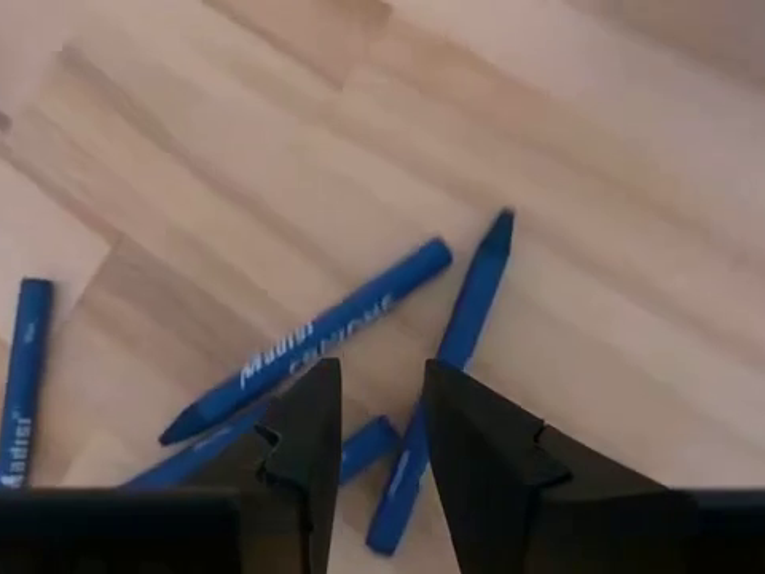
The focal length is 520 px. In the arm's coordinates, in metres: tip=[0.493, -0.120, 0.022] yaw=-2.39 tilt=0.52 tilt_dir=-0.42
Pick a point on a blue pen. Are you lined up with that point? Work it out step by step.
Blue pen: at (386, 289)
Spot straight below the gripper: (398, 373)
Error right in the image: about -0.001 m
Error up in the image: about 0.020 m
Image right, in the arm's axes = (cos(yaw), sin(yaw)) = (cos(-2.39), sin(-2.39)) = (-0.731, -0.683)
Image up, in the arm's axes = (-sin(yaw), cos(yaw)) = (0.683, -0.731)
Move = error right * image right + error up * image up = -0.001 * (-0.731, -0.683) + 0.020 * (0.683, -0.731) = (0.014, -0.014) m
Target = tip + move = (0.493, -0.120) + (0.014, -0.014) = (0.507, -0.134) m
Distance to move = sqrt(0.014^2 + (-0.014)^2) = 0.01980 m
Lined up (within 0.02 m)? 0.01980 < 0.02, so yes
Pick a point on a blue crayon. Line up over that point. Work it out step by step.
Blue crayon: at (11, 471)
Spot straight below the gripper: (398, 373)
Error right in the image: about -0.104 m
Error up in the image: about -0.028 m
Image right, in the arm's axes = (cos(yaw), sin(yaw)) = (cos(-2.39), sin(-2.39)) = (-0.731, -0.683)
Image up, in the arm's axes = (-sin(yaw), cos(yaw)) = (0.683, -0.731)
Move = error right * image right + error up * image up = -0.104 * (-0.731, -0.683) + (-0.028) * (0.683, -0.731) = (0.057, 0.091) m
Target = tip + move = (0.493, -0.120) + (0.057, 0.091) = (0.550, -0.029) m
Distance to move = sqrt(0.057^2 + 0.091^2) = 0.107 m
Lined up to begin with (within 0.02 m)? 0.107 >= 0.02, so no
